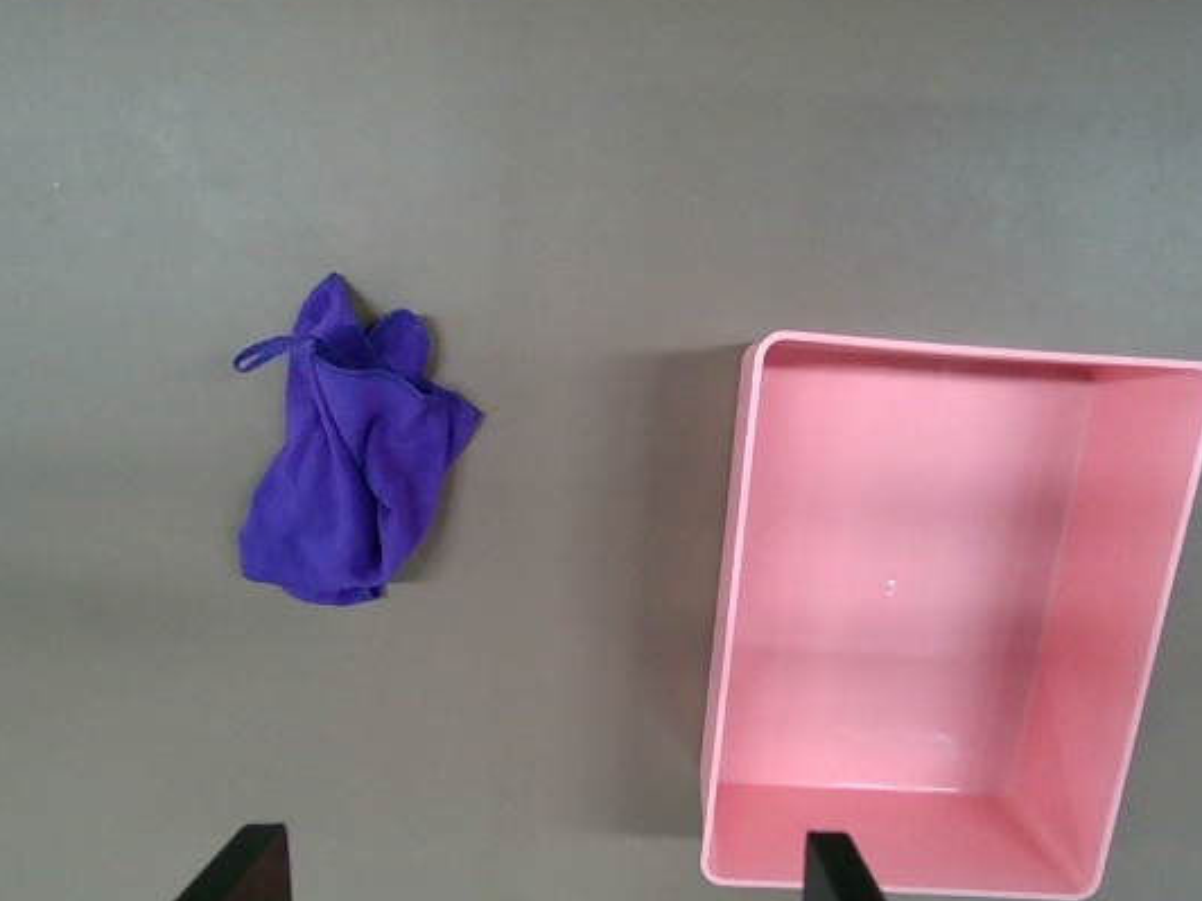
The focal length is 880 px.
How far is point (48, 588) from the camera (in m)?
0.57
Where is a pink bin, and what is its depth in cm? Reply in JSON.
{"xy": [956, 515], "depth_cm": 56.2}
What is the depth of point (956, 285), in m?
0.53
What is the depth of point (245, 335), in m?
0.53
